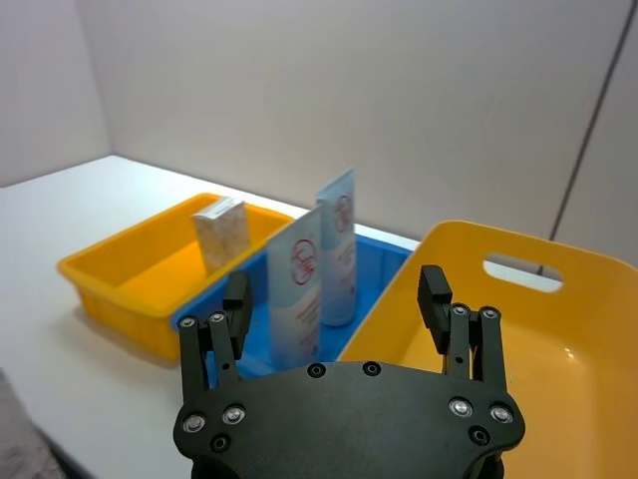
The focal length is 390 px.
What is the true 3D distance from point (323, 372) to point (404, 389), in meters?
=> Around 0.025 meters, point to point.
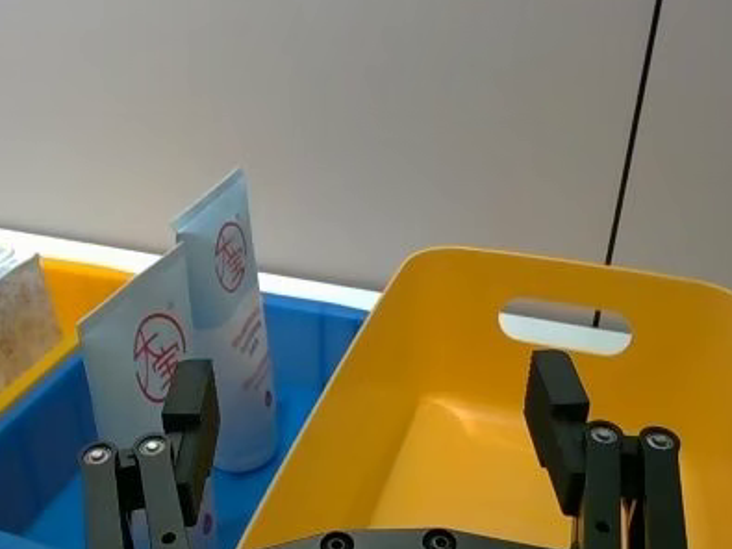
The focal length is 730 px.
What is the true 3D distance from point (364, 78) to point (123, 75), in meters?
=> Around 0.208 meters, point to point.
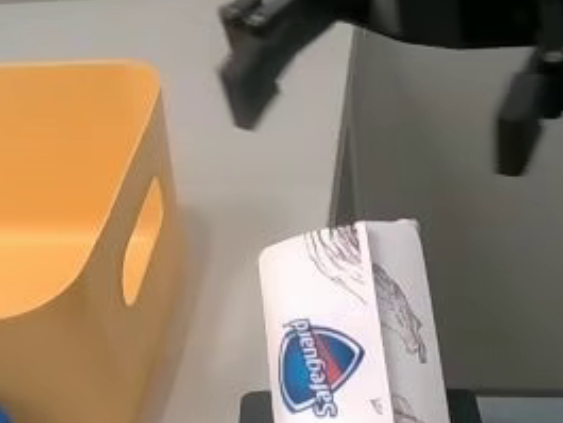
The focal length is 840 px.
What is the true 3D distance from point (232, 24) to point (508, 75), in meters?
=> Around 0.764 meters, point to point.
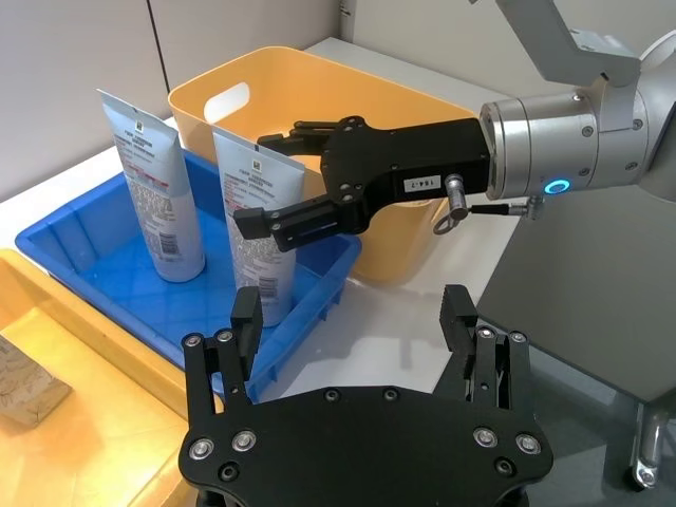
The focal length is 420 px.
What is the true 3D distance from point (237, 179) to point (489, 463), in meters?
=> Around 0.243 meters, point to point.
